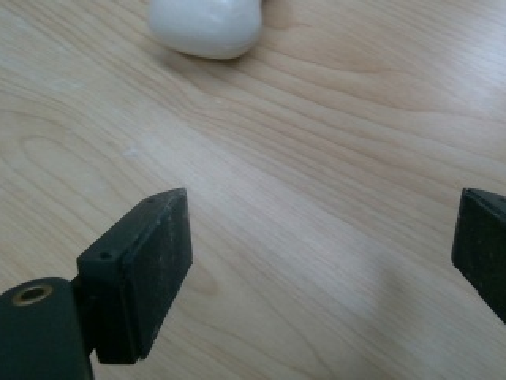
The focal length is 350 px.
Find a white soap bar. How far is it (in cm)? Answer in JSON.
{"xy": [206, 27], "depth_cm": 14.2}
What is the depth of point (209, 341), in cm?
11.1
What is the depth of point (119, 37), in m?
0.170
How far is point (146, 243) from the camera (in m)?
0.070
